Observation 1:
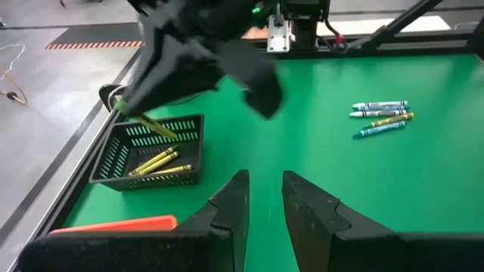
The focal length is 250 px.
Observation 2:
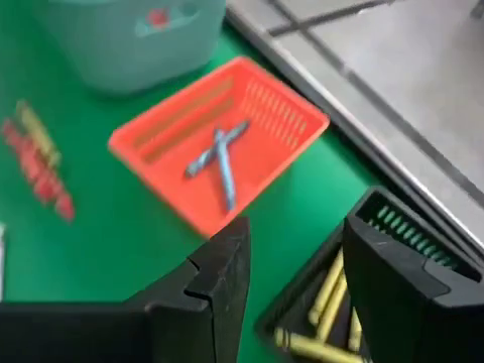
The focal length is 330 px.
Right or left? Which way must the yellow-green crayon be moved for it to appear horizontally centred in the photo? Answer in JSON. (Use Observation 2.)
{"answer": "left"}
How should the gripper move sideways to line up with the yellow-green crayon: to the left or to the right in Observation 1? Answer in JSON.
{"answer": "right"}
